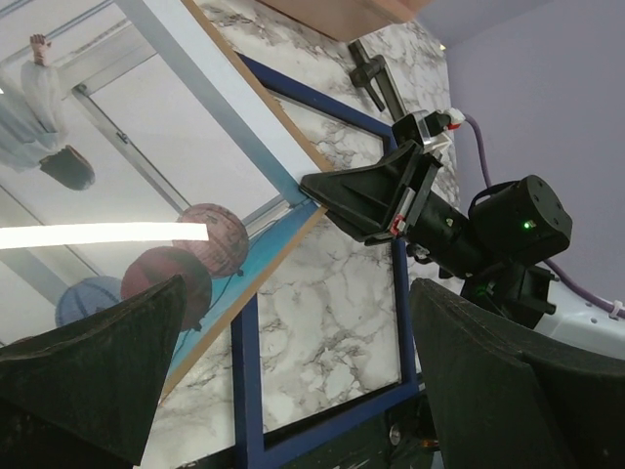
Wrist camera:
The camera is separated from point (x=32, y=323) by 0.241 meters.
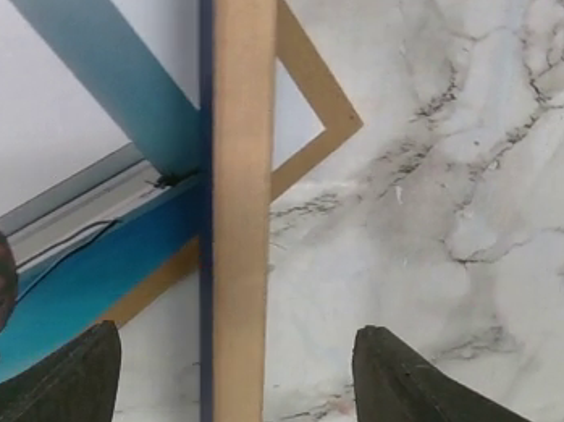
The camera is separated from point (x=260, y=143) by 0.166 meters.
